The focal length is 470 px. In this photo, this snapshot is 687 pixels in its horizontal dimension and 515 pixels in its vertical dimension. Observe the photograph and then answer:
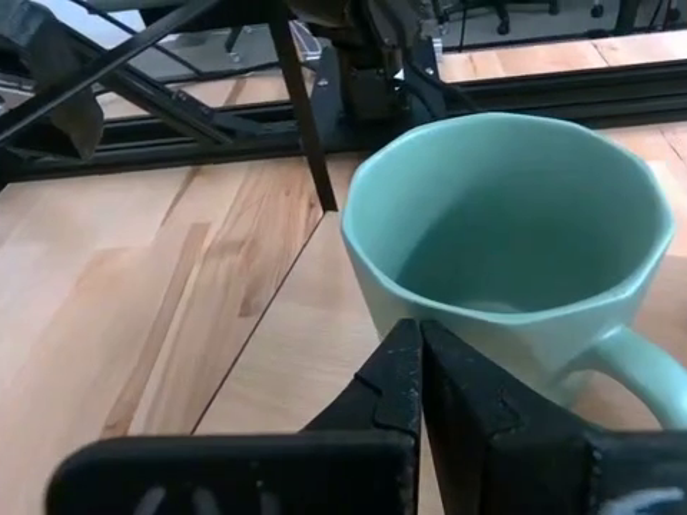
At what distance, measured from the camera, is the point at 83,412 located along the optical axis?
0.27 meters

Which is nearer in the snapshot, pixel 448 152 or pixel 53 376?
pixel 448 152

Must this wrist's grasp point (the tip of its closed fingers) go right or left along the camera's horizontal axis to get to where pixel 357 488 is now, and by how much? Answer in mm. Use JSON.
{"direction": "left", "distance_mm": 19}

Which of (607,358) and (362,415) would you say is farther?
(607,358)

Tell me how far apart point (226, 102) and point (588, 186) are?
46.6 centimetres

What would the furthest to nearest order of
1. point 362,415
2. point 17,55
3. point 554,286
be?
point 554,286 → point 17,55 → point 362,415

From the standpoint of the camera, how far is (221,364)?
27.9 cm

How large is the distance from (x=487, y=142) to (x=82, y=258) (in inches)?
13.20

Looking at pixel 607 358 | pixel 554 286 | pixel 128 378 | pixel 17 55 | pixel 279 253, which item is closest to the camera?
pixel 607 358

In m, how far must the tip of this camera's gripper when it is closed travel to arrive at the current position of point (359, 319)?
0.12

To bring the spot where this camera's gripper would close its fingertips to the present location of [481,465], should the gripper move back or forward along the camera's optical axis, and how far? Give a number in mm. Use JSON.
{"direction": "back", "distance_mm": 44}

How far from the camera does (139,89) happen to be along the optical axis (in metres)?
0.39

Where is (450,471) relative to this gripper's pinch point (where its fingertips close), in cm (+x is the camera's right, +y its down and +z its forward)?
(-0.1, 1.9, -2.7)

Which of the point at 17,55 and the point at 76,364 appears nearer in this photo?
the point at 17,55

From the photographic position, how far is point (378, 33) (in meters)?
0.35

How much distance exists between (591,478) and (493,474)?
25 millimetres

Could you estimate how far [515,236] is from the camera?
0.17 m

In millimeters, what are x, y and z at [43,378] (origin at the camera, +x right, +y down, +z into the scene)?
(-181, 73, 295)

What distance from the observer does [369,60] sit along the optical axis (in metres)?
0.37

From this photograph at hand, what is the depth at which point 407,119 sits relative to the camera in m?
0.39

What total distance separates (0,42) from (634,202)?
0.18m

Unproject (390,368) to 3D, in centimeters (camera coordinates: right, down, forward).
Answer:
(0.8, 1.9, 7.7)

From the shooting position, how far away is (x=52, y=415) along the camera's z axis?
0.902 feet

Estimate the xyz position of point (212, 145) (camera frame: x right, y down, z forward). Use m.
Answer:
(-0.116, -0.101, 0.428)

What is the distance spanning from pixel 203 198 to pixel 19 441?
8.34 inches

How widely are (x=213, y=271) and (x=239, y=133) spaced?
0.15 metres

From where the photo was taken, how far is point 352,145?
0.40 meters
